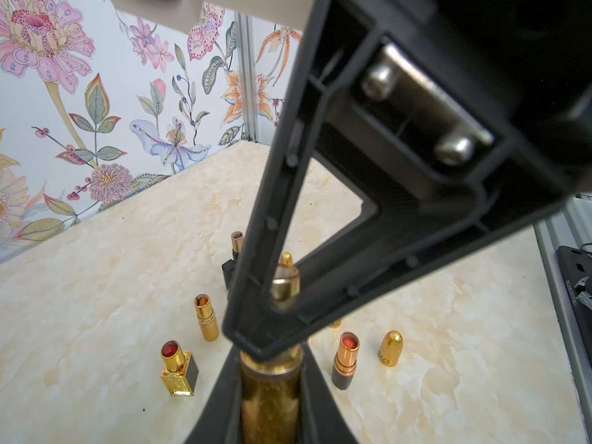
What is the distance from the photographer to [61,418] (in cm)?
22.0

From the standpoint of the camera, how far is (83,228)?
43.4 centimetres

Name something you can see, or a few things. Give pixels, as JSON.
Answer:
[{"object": "gold lipstick", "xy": [270, 392]}]

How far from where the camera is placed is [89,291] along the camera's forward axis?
1.078 feet

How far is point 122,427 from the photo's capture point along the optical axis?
8.63 inches

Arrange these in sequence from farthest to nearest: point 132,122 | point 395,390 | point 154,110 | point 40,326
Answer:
point 154,110 > point 132,122 > point 40,326 > point 395,390

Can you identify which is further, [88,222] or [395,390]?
[88,222]

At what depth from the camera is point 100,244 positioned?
0.402 m

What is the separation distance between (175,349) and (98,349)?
133mm

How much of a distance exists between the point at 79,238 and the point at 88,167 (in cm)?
14.5

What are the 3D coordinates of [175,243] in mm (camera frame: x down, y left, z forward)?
(34, 210, 412)

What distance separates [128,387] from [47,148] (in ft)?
1.376

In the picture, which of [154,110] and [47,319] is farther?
[154,110]

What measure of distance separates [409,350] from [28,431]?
38.4cm

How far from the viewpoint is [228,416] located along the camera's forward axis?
0.062 m

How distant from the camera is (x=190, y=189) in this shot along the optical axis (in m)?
0.552

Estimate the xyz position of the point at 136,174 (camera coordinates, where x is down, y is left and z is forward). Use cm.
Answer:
(-10.6, 38.0, 55.4)

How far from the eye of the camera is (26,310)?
0.300m
